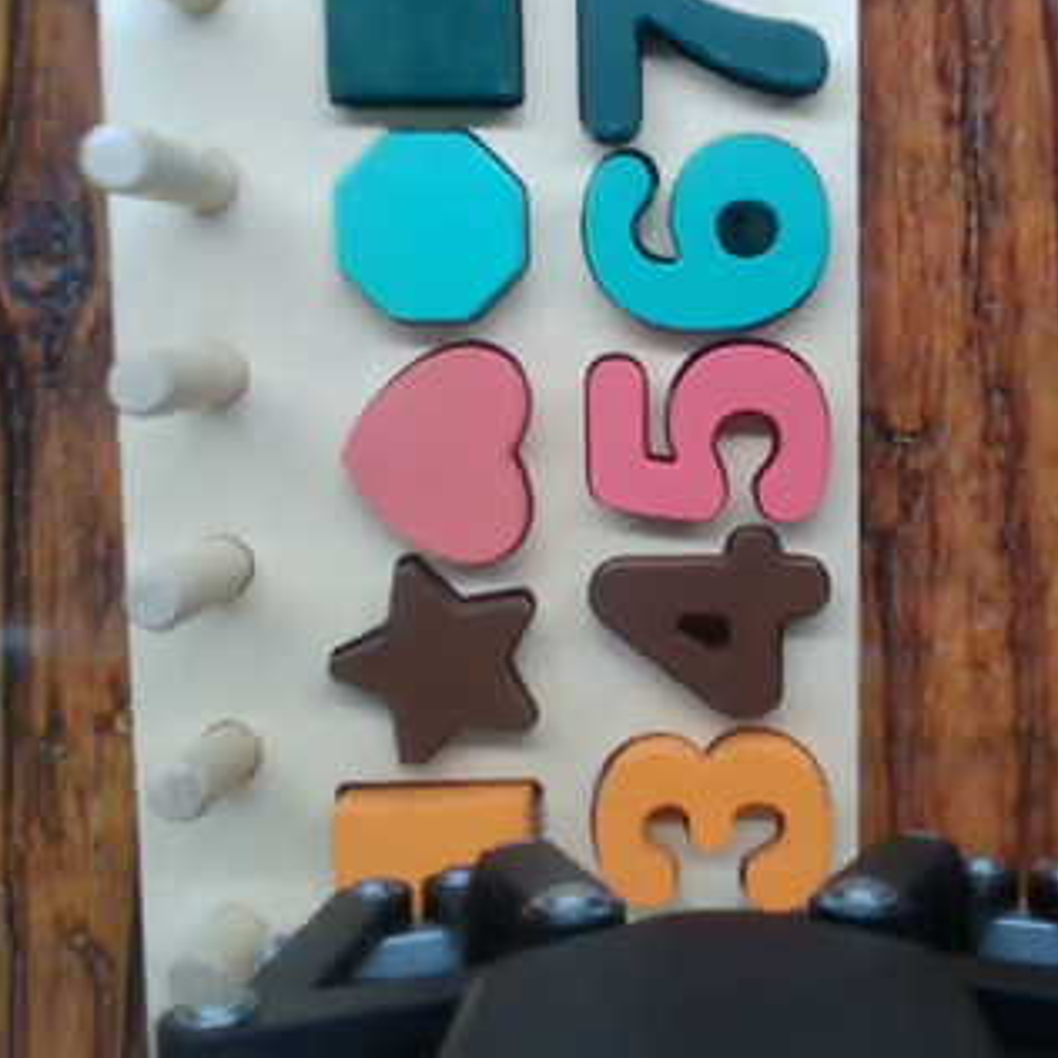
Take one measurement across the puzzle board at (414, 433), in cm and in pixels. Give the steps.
Real span ≈ 14.2 cm
Opposite edges: (122, 433), (855, 433)
Apparent span = 855 − 122 = 733 px
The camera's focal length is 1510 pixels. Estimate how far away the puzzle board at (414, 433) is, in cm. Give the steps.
Distance = focal length × real span ÷ apparent span = 1510 × 14.2 ÷ 733 = 29.3 cm
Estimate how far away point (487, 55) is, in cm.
28.2
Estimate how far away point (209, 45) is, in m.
0.287
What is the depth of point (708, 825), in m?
0.297
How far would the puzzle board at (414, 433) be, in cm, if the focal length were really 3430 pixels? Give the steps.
Distance = focal length × real span ÷ apparent span = 3430 × 14.2 ÷ 733 = 66.4 cm
